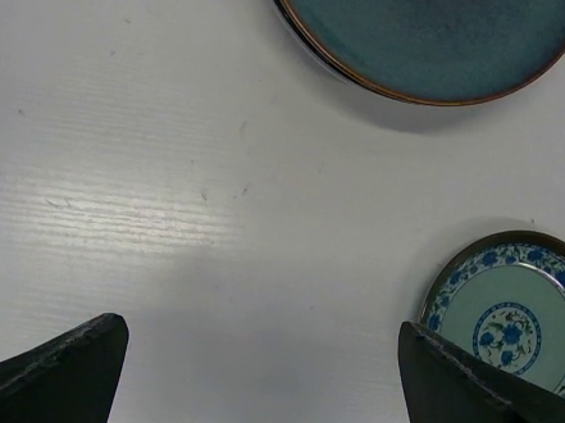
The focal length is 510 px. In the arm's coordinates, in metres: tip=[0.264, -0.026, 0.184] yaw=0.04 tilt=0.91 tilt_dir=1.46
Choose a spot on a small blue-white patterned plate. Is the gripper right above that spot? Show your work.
Small blue-white patterned plate: pixel (519, 300)
Going straight down, the gripper lands at: (218, 303)
Gap right in the picture ≈ 0.209 m
Gap up in the picture ≈ 0.002 m
Picture right, in the arm's axes = (cos(yaw), sin(yaw)) = (cos(0.04), sin(0.04)) = (0.999, 0.040)
Picture up, in the arm's axes = (-sin(yaw), cos(yaw)) = (-0.040, 0.999)
Move = gap right · picture right + gap up · picture up = 0.209 · (0.999, 0.040) + 0.002 · (-0.040, 0.999) = (0.209, 0.010) m
Goal = tip + move = (0.264, -0.026) + (0.209, 0.010) = (0.473, -0.016) m
Length of the move = √(0.209² + 0.010²) = 0.209 m
Lined up (within 0.02 m)? 0.209 ≥ 0.02, so no
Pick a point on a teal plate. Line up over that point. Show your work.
Teal plate: pixel (428, 32)
Going straight down, the gripper lands at: (218, 303)
Gap right in the picture ≈ 0.125 m
Gap up in the picture ≈ 0.168 m
Picture right, in the arm's axes = (cos(yaw), sin(yaw)) = (cos(0.04), sin(0.04)) = (0.999, 0.040)
Picture up, in the arm's axes = (-sin(yaw), cos(yaw)) = (-0.040, 0.999)
Move = gap right · picture right + gap up · picture up = 0.125 · (0.999, 0.040) + 0.168 · (-0.040, 0.999) = (0.118, 0.173) m
Goal = tip + move = (0.264, -0.026) + (0.118, 0.173) = (0.382, 0.147) m
Length of the move = √(0.118² + 0.173²) = 0.209 m
Lined up before moving (within 0.02 m)? 0.209 ≥ 0.02, so no
